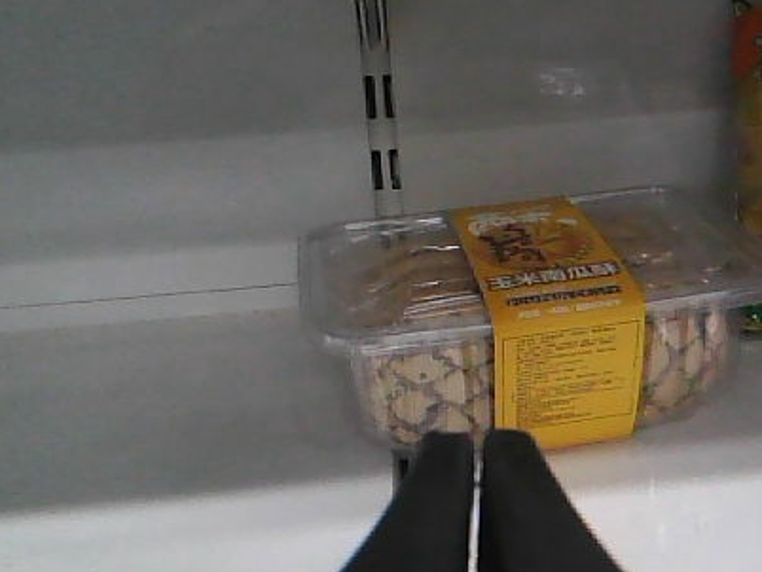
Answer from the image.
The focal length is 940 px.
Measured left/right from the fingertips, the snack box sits 29 millimetres to the right.
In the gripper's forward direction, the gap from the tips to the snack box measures 294 millimetres.
